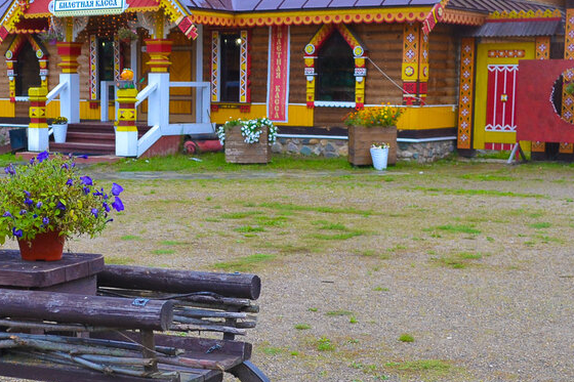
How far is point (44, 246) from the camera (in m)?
4.191
